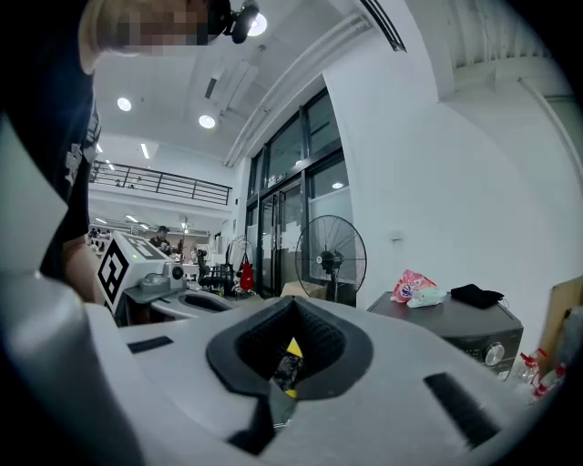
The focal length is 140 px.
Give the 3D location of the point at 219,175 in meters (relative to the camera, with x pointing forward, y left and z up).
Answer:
(4.502, 2.703, 2.011)

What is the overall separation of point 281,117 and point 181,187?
3.753 metres

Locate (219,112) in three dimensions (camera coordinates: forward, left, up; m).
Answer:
(2.900, 2.052, 3.321)

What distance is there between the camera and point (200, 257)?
291.2 cm

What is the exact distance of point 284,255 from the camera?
261.1 cm

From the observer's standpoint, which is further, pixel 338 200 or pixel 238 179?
pixel 238 179

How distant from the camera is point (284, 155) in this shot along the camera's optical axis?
10.223 ft

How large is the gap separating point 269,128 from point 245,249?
11.319ft

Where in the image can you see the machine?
[465, 330]

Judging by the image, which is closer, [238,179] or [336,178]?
[336,178]

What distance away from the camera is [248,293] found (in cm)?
304.0

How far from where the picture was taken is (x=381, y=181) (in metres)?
1.112

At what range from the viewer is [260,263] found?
3.166m

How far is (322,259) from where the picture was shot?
3.704 feet

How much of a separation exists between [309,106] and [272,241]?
11.017 feet

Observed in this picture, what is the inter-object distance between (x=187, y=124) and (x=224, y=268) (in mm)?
4520

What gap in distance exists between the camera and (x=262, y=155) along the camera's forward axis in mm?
3814

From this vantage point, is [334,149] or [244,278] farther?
[244,278]
